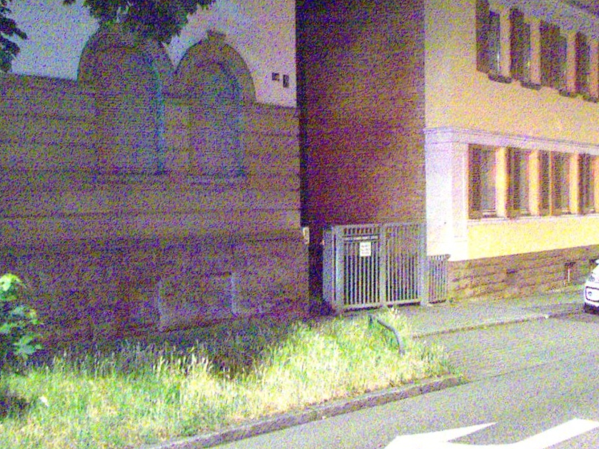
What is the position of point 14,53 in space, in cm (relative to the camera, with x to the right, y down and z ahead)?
(-201, -117, 478)

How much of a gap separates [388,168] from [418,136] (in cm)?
98

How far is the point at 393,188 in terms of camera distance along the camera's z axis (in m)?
16.3

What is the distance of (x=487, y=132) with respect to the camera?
16.3m

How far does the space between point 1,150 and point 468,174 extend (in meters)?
10.5

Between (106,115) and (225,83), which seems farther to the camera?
(225,83)

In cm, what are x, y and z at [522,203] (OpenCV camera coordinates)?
(503, -46, 1734)

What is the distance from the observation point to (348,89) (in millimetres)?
16978

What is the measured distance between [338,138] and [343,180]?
0.96 m

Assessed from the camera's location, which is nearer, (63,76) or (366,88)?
(63,76)

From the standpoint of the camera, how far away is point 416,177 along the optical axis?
1592 cm

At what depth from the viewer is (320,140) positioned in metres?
17.6

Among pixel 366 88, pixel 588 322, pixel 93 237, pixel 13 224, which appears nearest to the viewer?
pixel 13 224

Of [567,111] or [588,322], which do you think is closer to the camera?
[588,322]

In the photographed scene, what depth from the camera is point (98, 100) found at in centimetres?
890

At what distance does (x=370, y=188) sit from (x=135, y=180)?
846cm

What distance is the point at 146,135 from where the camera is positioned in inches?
373

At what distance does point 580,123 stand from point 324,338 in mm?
14132

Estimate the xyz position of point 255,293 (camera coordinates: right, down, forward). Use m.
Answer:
(-0.68, 1.00, 10.78)

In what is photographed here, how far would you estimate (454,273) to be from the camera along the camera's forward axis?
1534cm

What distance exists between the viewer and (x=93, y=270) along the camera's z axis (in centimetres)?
859

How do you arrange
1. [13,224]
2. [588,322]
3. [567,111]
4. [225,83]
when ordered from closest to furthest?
[13,224], [225,83], [588,322], [567,111]

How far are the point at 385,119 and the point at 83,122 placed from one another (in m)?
9.09
